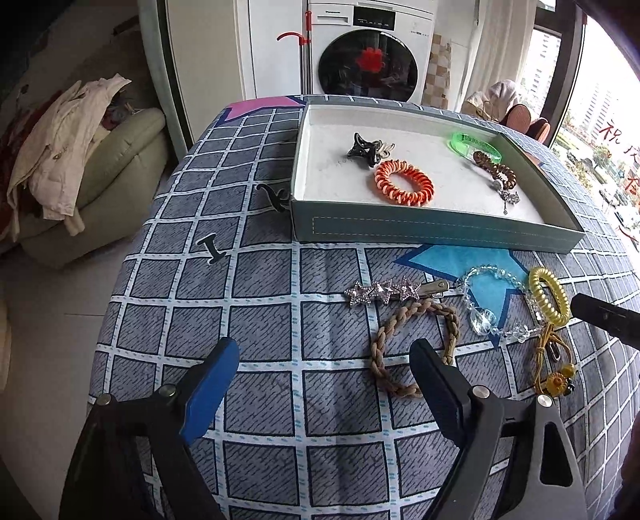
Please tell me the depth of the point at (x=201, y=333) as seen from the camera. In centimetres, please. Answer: 13.1 centimetres
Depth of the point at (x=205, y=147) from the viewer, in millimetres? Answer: 259 millimetres
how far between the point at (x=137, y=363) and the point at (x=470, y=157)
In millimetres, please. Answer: 386 millimetres
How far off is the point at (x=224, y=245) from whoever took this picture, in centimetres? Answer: 16.8 centimetres
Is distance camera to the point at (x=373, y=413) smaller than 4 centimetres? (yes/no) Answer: no
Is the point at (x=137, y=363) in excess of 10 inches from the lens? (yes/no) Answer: no
